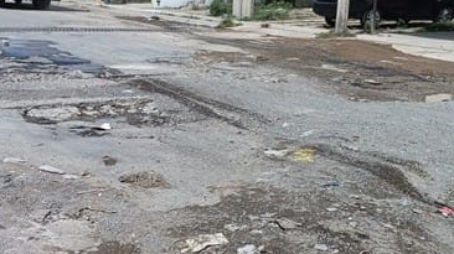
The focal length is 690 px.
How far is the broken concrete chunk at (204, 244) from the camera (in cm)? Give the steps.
Opposite edges: (181, 252), (226, 238)
Physical size ≈ 33.7 cm
Size in pixels = √((226 − 181)² + (252 − 238)²) = 47 px
Depth = focal length × physical size / size in pixels = 690 × 33.7 / 47 = 494.7 cm
